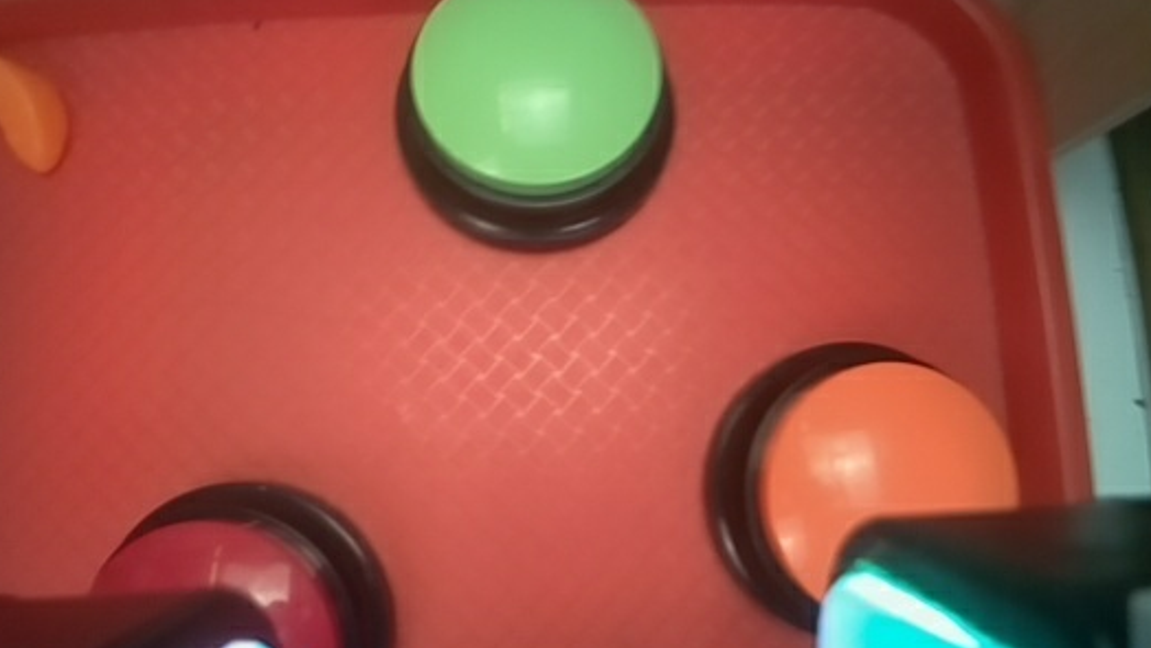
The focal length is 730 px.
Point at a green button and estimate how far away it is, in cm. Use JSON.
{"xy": [539, 64], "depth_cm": 19.8}
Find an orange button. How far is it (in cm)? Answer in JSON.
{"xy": [886, 438], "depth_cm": 18.7}
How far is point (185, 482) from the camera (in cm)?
21.2
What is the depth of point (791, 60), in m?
0.240
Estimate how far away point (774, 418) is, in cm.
19.7
